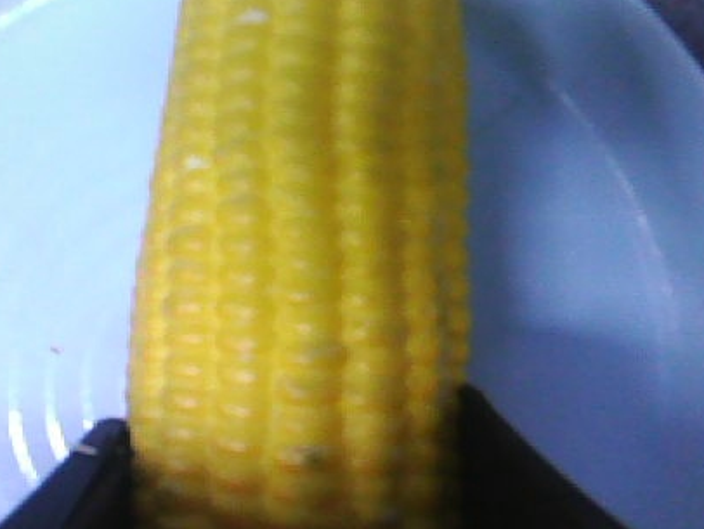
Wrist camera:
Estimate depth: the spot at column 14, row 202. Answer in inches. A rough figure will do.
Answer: 6
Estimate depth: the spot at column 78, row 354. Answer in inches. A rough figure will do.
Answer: 6
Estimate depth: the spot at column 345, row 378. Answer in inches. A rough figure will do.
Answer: 4
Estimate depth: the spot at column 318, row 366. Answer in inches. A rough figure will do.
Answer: 4
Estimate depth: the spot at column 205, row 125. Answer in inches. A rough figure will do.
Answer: 4
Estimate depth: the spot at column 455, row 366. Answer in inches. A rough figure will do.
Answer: 4
